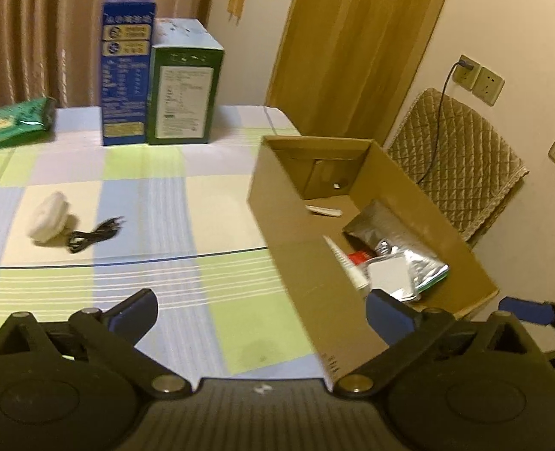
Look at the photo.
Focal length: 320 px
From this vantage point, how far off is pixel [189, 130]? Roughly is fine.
That's 58 cm.
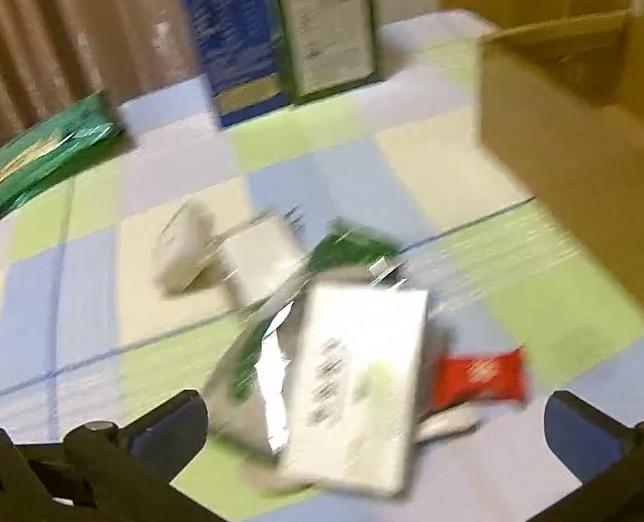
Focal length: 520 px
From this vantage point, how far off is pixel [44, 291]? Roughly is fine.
That's 47 cm.
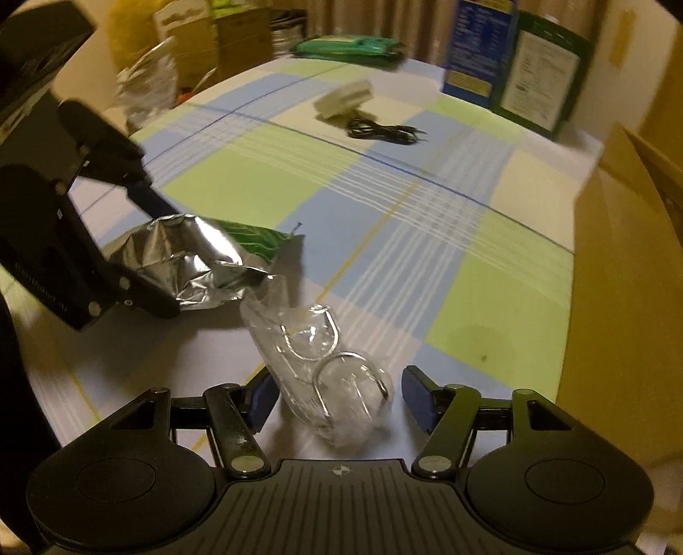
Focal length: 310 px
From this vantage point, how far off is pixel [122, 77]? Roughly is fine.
That's 72 cm.
